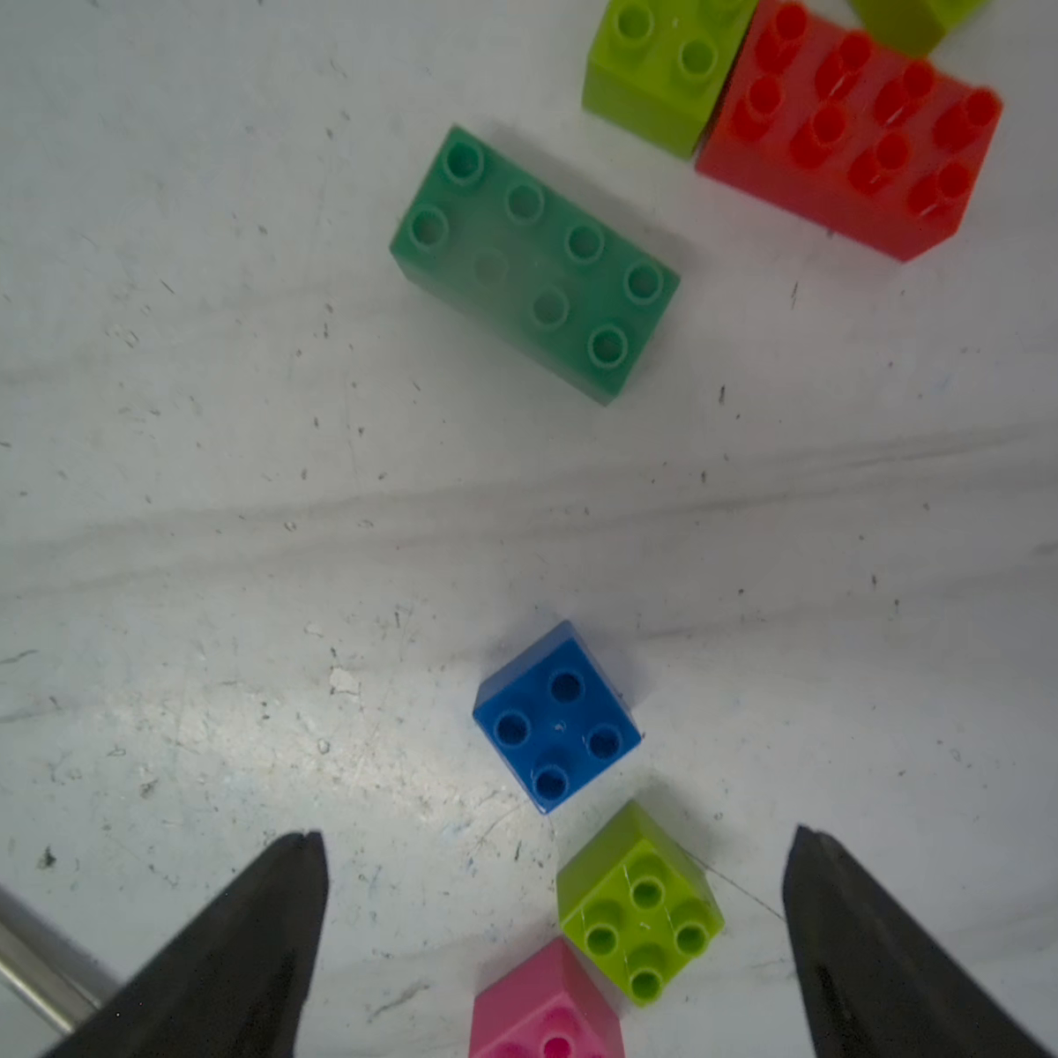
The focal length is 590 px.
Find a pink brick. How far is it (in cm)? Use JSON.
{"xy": [544, 1007], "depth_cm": 15.8}
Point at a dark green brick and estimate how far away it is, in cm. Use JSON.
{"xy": [531, 262], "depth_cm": 14.1}
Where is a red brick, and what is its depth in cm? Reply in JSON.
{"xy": [853, 130], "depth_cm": 14.2}
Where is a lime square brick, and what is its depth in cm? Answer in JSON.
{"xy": [637, 905], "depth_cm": 15.2}
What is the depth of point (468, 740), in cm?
16.9
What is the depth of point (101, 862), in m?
0.17
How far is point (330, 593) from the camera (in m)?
0.17
